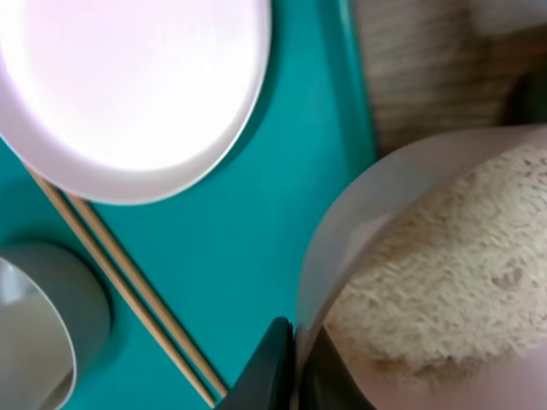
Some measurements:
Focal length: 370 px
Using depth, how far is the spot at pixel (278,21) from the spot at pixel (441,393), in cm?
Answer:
Approx. 18.5 cm.
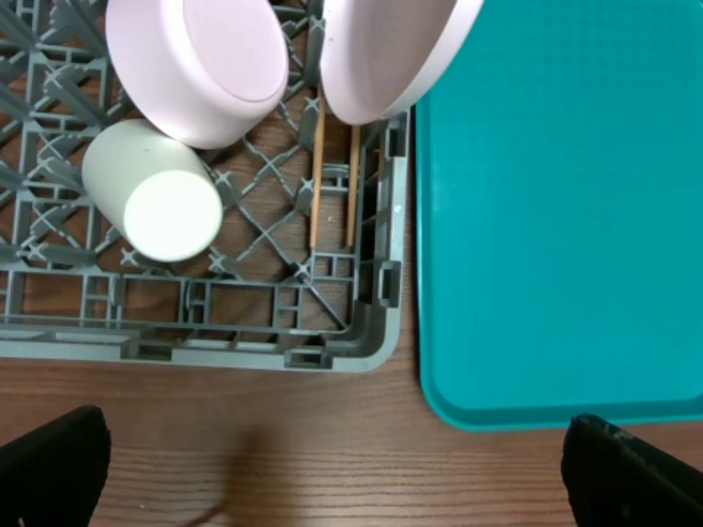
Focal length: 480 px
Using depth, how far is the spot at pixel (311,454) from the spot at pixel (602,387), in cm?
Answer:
Approx. 26.4 cm.
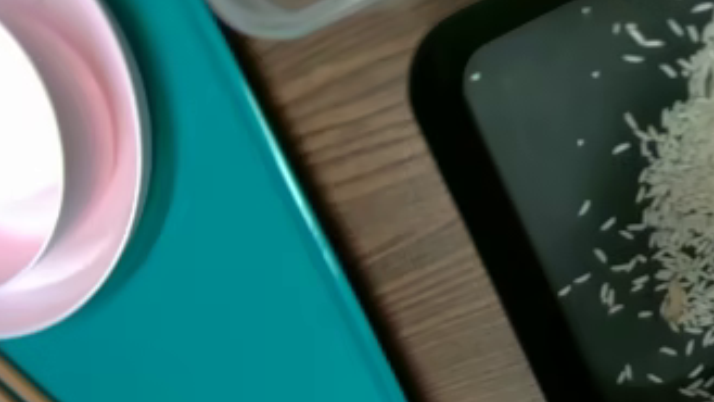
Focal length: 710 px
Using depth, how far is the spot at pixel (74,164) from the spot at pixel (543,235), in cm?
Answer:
Approx. 17.7 cm.
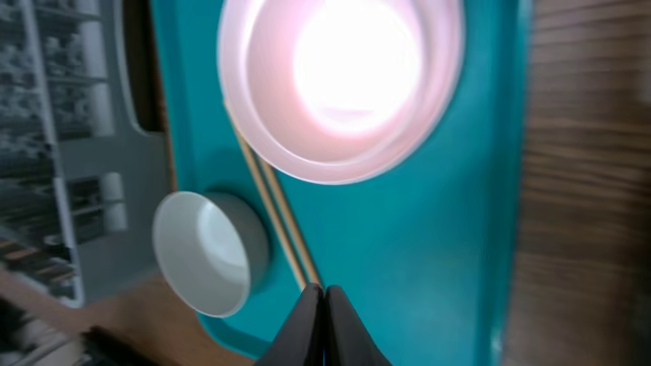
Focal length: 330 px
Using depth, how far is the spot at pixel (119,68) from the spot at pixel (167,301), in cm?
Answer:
Approx. 28.8 cm.
